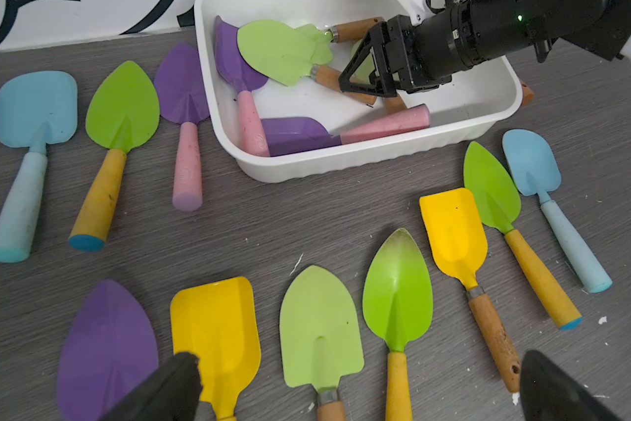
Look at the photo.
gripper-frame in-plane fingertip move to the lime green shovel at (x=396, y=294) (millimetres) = right 45, down 154
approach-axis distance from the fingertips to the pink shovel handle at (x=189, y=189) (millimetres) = 218
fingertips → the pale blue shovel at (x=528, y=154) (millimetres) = 426
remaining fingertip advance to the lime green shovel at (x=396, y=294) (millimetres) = 189
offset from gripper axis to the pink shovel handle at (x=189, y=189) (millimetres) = left 155, down 58
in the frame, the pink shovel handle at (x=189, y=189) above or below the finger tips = above
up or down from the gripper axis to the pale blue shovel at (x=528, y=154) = down
